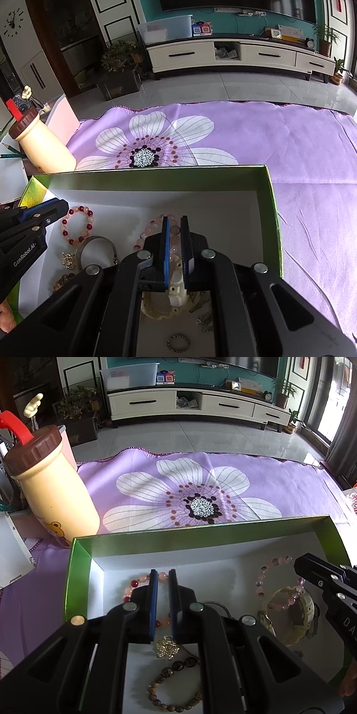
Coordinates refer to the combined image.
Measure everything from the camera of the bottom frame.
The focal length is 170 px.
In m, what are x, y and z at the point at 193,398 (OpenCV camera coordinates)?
(0.186, -1.330, 1.251)

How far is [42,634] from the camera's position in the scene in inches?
4.72

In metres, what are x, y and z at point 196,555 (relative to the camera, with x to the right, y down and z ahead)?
(0.018, 0.020, 0.166)

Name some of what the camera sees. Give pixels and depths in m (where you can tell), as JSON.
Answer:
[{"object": "gold brooch", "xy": [166, 649], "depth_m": 0.125}, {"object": "brown lid", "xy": [35, 451], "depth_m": 0.081}, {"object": "pale pink bead bracelet", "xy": [276, 571]}, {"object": "cream watch", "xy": [298, 621]}, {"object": "pencil holder", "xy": [29, 524], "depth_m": 0.149}, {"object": "brown bead bracelet", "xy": [175, 687]}]

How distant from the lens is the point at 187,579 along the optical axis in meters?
0.174

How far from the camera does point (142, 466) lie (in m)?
0.273

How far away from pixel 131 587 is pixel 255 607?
0.136 metres

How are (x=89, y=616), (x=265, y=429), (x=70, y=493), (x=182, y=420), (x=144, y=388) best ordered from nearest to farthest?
(x=89, y=616) < (x=70, y=493) < (x=144, y=388) < (x=182, y=420) < (x=265, y=429)

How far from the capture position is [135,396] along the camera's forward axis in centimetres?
105.1

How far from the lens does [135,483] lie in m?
0.251

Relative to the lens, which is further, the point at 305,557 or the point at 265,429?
the point at 265,429

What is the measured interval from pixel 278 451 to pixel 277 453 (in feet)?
0.279

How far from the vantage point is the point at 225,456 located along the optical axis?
1.010ft

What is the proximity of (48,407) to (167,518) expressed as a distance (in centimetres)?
359.8

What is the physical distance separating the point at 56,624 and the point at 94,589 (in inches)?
2.93

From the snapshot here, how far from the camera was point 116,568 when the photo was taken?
0.167 m

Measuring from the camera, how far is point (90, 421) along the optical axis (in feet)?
3.329
